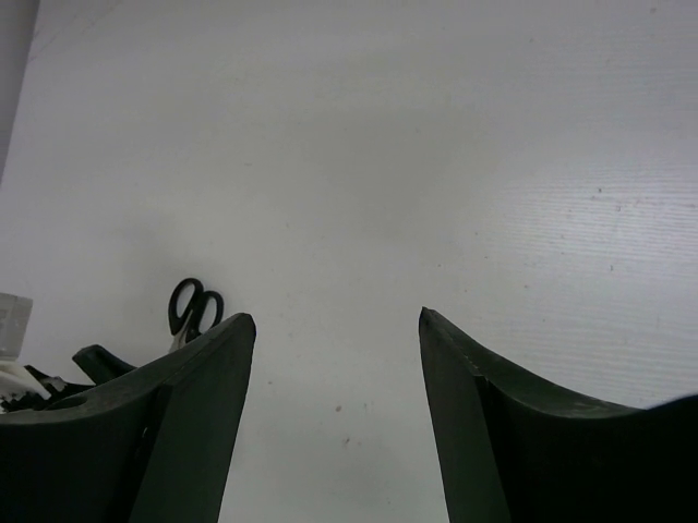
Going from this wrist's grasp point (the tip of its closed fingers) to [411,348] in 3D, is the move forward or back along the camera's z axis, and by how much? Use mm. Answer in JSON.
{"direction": "forward", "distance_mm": 205}

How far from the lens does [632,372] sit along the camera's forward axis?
0.298 m

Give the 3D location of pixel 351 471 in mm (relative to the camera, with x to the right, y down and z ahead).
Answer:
(0, 173, 358)

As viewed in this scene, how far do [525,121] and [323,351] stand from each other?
0.840ft

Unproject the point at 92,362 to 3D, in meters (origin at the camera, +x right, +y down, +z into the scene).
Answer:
(-0.165, 0.062, 0.271)

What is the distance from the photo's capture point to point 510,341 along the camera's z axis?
0.329 m

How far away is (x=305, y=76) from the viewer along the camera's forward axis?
427 mm

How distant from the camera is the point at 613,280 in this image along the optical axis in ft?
1.017

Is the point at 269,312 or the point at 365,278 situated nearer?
the point at 365,278

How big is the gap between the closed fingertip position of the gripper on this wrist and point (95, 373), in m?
0.208

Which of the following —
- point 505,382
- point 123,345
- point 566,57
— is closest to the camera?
point 505,382

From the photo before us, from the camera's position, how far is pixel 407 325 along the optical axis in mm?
358

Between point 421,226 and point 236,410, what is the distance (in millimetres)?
268

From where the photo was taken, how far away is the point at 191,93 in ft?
1.568

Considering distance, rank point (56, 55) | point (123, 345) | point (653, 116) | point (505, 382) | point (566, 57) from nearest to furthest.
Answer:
point (505, 382) → point (653, 116) → point (566, 57) → point (123, 345) → point (56, 55)

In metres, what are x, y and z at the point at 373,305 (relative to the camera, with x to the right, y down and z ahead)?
(0.019, 0.035, 0.371)

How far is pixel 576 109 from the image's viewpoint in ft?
1.096

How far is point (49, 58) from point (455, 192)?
1.919ft

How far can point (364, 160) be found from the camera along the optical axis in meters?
0.392

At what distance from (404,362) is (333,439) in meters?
0.092

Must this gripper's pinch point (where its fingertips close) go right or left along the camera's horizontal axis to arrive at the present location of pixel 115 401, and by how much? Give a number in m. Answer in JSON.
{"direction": "left", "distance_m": 0.036}

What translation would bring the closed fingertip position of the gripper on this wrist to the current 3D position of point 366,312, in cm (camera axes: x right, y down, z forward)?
(1.9, 2.2, 22.3)

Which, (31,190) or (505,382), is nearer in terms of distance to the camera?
(505,382)

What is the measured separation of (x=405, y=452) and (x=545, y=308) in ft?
0.519

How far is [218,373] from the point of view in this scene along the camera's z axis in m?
0.111

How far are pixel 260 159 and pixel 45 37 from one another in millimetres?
421

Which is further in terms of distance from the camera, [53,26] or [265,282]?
[53,26]
